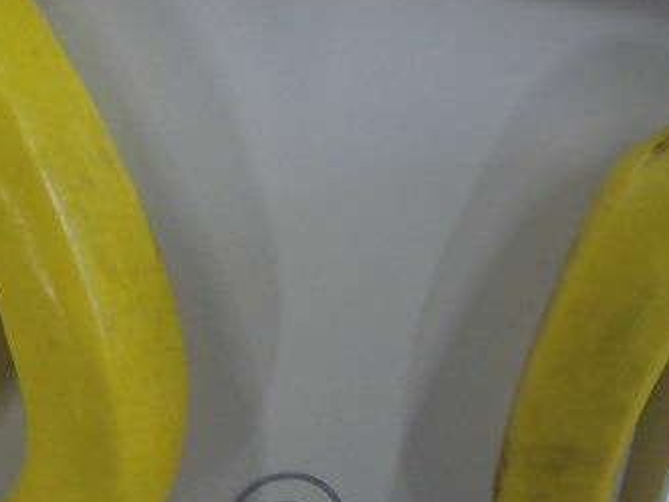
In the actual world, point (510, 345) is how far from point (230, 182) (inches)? Approximately 3.5 in
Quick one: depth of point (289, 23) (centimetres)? Approximately 23.4 cm
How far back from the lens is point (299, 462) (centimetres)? Approximately 27.7 cm
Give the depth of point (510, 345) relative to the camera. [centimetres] Approximately 26.2 cm
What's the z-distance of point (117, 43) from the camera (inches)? Approximately 9.4 in
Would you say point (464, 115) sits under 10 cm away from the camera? No
